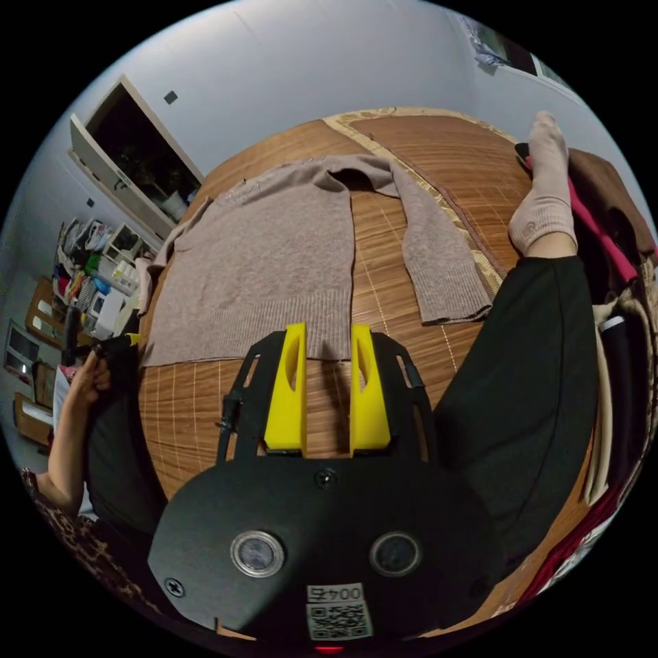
point (x=269, y=266) depth (metres): 0.267
point (x=327, y=443) depth estimate (metres): 0.173
deeper object, point (x=275, y=184) vs point (x=275, y=256): point (x=275, y=184)
point (x=480, y=297) depth value (metres): 0.164
point (x=343, y=284) distance to camera (metres): 0.220
